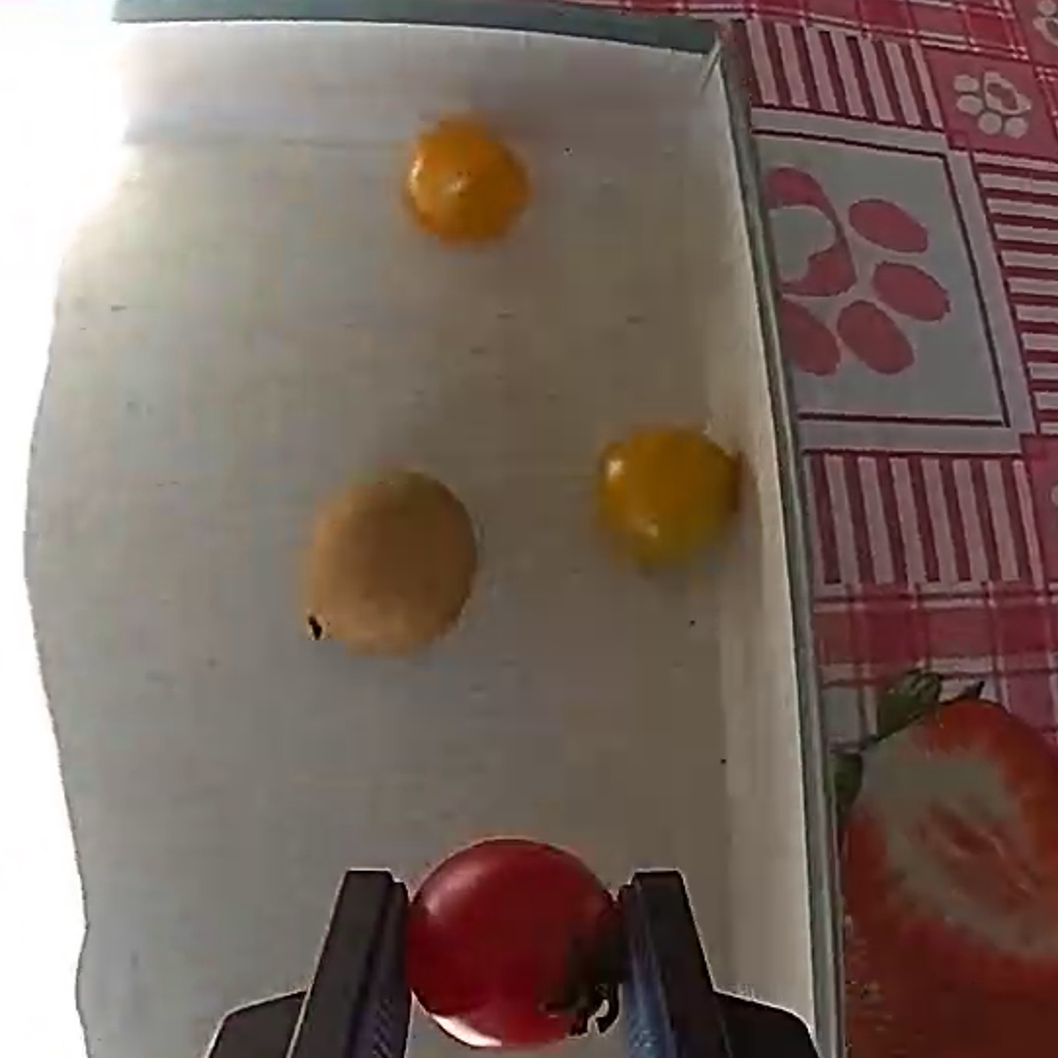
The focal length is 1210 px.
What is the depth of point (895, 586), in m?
0.20
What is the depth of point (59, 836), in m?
0.17
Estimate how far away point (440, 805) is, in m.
0.18
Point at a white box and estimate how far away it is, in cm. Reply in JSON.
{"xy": [758, 362], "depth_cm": 17.8}
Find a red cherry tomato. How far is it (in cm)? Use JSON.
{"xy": [508, 941], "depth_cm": 11.5}
